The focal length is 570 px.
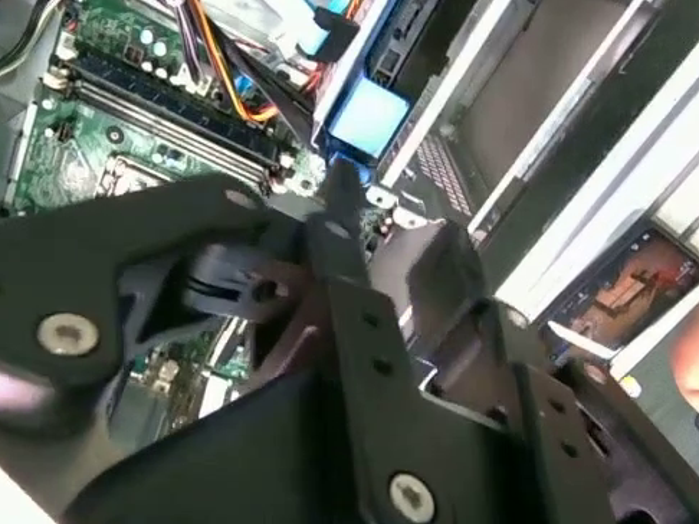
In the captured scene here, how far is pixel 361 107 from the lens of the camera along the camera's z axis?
0.225 m

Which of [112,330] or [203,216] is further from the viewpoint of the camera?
[203,216]

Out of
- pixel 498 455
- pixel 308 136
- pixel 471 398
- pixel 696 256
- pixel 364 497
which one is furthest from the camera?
pixel 696 256

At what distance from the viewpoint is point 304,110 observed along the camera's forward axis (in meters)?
0.302

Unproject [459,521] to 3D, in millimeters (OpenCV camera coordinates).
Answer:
(14, 33, 71)

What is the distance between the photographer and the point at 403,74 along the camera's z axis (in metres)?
0.223

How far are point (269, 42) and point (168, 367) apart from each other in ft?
0.847

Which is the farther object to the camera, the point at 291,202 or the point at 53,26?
the point at 53,26

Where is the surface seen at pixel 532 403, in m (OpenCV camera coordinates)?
(0.029, 0.022, 0.090)

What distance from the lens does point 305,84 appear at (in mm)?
309

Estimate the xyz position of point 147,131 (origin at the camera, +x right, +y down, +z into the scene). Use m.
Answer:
(-0.131, -0.084, 0.368)

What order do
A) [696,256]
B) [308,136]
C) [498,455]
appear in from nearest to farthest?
[498,455] → [308,136] → [696,256]

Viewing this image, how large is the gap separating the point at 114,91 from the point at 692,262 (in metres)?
0.434

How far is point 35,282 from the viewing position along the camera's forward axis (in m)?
0.070

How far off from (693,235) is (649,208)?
0.160 feet

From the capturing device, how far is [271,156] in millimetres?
369

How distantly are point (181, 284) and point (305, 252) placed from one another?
2.3cm

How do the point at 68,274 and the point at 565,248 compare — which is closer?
the point at 68,274

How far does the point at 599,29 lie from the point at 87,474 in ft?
0.857

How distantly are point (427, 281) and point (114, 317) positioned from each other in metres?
0.086

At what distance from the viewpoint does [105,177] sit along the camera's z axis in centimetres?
38.7

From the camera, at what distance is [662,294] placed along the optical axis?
1.494ft

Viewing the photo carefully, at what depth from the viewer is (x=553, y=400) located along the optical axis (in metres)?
0.094
